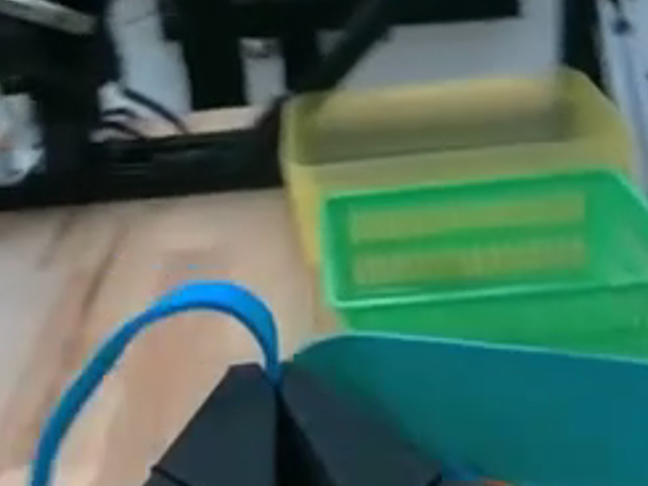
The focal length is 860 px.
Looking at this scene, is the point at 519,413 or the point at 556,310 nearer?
the point at 519,413

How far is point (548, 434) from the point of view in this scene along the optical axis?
32.2cm

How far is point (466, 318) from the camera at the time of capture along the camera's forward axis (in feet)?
1.19

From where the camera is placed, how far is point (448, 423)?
0.33 meters

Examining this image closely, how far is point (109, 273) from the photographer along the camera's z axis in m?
0.51

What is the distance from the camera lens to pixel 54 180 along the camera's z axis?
1.986 feet

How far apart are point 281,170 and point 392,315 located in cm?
25.9

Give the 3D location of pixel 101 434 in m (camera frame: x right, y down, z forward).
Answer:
(-0.102, 0.088, 0.380)

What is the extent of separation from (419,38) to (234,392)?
0.88 m

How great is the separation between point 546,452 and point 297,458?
0.855ft

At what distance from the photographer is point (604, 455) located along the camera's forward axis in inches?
12.54

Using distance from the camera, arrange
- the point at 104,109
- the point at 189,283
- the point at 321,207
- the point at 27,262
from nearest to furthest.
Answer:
the point at 321,207 < the point at 189,283 < the point at 27,262 < the point at 104,109

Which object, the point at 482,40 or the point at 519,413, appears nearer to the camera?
the point at 519,413

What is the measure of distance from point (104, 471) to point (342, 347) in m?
0.12

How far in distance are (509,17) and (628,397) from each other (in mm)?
686

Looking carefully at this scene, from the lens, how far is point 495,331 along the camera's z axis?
14.52 inches

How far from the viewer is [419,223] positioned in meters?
0.46

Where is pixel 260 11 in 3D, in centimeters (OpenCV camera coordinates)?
(-7.1, -25.0, 92.6)

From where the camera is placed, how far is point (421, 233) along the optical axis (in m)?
0.46

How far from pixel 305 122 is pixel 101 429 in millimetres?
259

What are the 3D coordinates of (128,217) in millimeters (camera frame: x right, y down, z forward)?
(-137, -17, 584)

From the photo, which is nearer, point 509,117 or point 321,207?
point 321,207

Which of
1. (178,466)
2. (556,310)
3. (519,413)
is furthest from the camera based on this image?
(556,310)
